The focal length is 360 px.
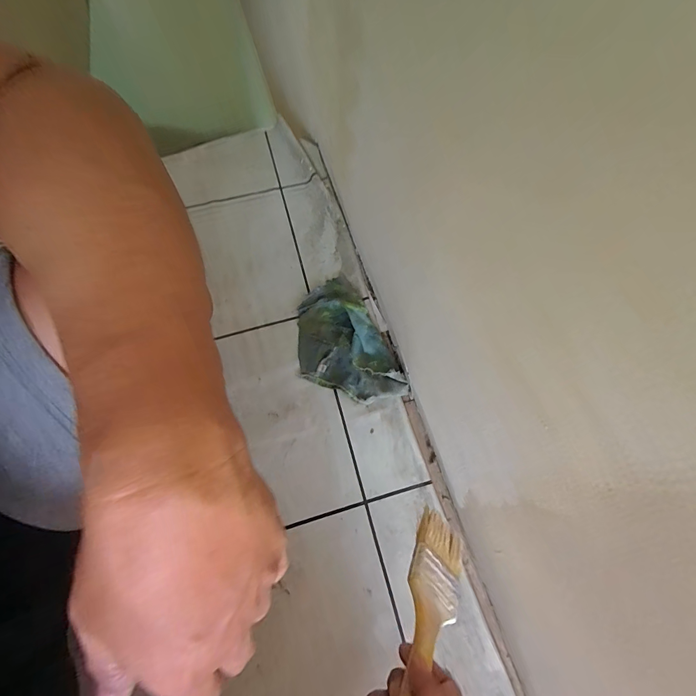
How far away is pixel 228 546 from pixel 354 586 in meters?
0.41

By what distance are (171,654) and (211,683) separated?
0.04 meters

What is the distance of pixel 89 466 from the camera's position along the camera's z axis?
11.9 centimetres

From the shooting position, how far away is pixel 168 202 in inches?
8.79

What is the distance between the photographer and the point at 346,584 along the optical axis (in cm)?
47.8

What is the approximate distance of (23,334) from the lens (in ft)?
0.66

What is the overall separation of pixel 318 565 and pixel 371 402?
9.37 inches

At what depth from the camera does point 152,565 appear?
0.12 m

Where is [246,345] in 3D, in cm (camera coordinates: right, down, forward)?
(-17.5, -0.4, 61.6)

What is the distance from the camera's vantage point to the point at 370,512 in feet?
1.68

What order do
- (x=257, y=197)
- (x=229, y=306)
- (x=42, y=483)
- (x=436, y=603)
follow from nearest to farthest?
(x=42, y=483), (x=436, y=603), (x=229, y=306), (x=257, y=197)

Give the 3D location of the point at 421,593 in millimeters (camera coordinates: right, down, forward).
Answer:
(66, 219, 319)

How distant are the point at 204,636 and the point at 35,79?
24.9 centimetres

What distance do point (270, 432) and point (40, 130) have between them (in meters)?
0.45

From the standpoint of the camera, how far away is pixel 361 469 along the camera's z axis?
21.18 inches

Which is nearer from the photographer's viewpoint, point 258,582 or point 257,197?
point 258,582

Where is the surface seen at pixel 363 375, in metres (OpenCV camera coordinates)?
(0.025, 0.044, 0.578)

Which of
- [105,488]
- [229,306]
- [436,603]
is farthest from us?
[229,306]

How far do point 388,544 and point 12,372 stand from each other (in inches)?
18.16

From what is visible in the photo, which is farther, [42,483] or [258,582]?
[42,483]

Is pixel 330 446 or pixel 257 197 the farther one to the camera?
pixel 257 197

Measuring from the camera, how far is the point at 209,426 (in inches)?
5.54

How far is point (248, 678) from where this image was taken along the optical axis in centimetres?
44.0
